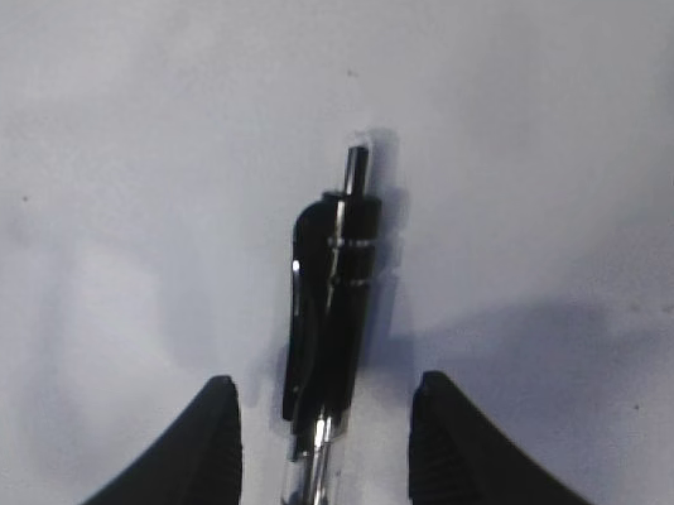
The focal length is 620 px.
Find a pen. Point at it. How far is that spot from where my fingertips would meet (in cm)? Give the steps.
Where the fingertips would meet: at (320, 392), depth ~ 12.1 cm
Pen: at (337, 229), depth ~ 11.5 cm
Forward = object depth - fingertip depth = 11.5 - 12.1 = -0.6 cm
Right of the fingertips ~ 0.3 cm
Down from the fingertips ~ -3.2 cm
Total distance = sqrt(forward**2 + right**2 + down**2) = sqrt((-0.6)**2 + 0.3**2 + (-3.2)**2) = 3.3 cm
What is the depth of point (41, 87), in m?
0.126
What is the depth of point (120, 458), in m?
0.142
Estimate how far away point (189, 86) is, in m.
0.122
